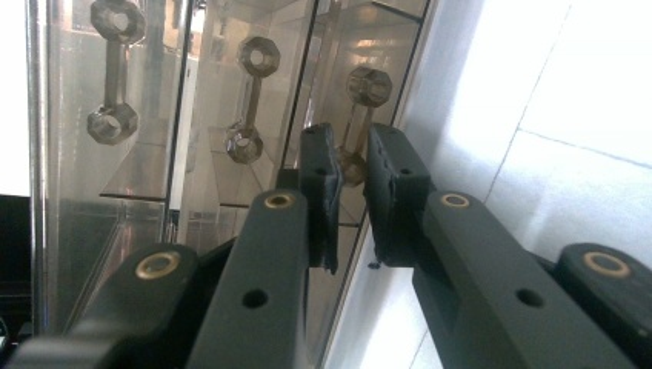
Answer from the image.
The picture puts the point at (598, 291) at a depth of 48 mm.
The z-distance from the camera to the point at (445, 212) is 66 mm.
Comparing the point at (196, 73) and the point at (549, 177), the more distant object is the point at (196, 73).
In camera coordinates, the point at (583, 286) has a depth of 50 mm.
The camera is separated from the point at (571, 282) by 53 mm.
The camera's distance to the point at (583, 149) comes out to 63 mm.
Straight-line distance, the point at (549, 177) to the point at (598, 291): 27 mm.
